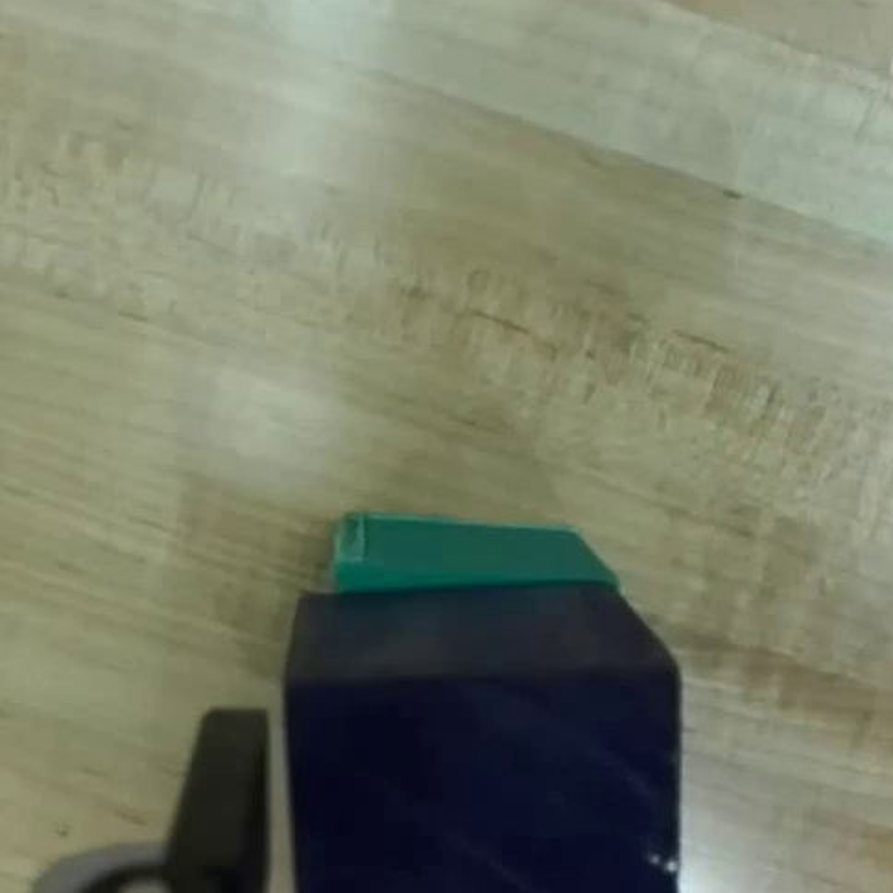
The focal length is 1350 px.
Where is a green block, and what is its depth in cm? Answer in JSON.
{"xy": [476, 554], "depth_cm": 23.1}
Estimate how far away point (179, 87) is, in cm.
24.0
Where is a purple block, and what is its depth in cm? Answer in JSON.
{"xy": [486, 838], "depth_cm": 16.4}
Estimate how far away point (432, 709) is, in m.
0.162
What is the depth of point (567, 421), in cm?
25.3
